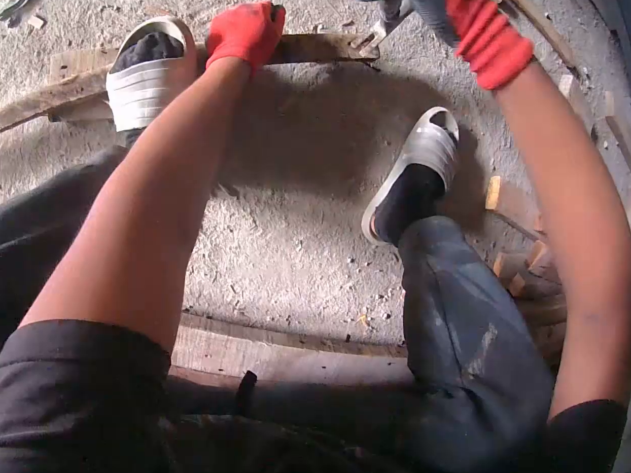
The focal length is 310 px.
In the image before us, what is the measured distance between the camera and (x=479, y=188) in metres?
0.638

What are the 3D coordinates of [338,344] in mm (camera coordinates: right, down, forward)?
(52, 220, 608)

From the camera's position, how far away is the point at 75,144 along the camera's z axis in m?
0.408

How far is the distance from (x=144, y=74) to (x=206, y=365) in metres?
0.500

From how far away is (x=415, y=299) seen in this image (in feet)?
1.150

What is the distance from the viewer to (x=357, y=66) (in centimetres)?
49.4

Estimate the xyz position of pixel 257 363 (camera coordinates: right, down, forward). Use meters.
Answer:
(-0.102, 0.240, 0.546)

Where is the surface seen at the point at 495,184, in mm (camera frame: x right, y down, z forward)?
(421, -112, 625)

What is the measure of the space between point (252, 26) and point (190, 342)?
516 millimetres

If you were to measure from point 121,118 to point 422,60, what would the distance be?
0.539 meters

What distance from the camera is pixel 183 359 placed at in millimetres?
513

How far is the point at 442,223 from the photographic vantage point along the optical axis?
41.1 centimetres

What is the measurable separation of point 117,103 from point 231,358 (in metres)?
0.467

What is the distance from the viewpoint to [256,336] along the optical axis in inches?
21.56

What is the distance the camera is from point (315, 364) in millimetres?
571

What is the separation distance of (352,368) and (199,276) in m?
0.354

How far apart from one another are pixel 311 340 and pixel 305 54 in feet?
1.670

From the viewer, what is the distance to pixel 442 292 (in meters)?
0.313
